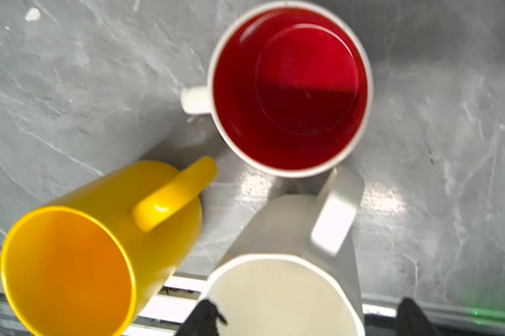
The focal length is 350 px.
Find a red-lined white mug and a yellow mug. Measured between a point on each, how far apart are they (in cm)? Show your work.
Red-lined white mug: pixel (290, 89), depth ≈ 25.0 cm
Yellow mug: pixel (83, 269), depth ≈ 23.0 cm
Gap in the image plane ≈ 17.8 cm
Depth gap = 25.0 − 23.0 = 2.0 cm
Total distance = √(gap in the image plane² + depth gap²) = √(17.8² + 2.0²) = 17.9 cm
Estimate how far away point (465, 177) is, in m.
0.251
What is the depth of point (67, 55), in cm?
27.5
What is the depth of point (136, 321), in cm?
30.2
